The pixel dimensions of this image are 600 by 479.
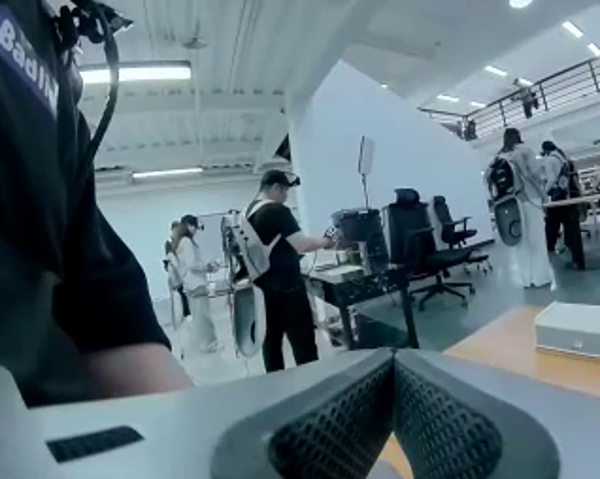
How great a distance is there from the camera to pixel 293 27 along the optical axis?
214.6 cm

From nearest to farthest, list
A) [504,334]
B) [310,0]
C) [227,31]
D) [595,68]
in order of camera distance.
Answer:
1. [504,334]
2. [310,0]
3. [227,31]
4. [595,68]

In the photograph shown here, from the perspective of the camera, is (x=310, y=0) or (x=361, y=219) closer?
(x=310, y=0)

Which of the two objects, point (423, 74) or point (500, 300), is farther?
point (423, 74)

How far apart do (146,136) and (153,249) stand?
5.528ft

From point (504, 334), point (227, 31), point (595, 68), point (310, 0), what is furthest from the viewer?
point (595, 68)

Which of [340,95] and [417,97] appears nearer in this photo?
[340,95]

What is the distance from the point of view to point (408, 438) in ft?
0.295

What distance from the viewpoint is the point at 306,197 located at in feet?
10.089

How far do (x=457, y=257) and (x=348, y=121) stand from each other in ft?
6.676

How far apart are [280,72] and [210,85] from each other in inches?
30.73

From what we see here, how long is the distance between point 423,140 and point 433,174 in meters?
0.505

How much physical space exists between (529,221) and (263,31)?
9.271 feet

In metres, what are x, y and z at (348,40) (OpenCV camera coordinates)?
(0.288, -1.600, 2.000)

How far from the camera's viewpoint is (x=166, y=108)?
3142mm

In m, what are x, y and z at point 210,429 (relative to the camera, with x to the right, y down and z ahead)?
(-0.023, 0.043, 0.063)

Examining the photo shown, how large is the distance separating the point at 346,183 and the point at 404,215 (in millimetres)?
762

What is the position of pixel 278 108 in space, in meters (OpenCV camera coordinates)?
(-0.326, -1.574, 3.392)

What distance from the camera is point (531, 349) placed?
567 mm

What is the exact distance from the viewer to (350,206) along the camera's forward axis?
3.178m

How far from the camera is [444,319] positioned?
6.476 feet

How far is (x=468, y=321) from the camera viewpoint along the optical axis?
180.1 centimetres

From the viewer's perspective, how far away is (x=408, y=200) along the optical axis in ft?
9.558
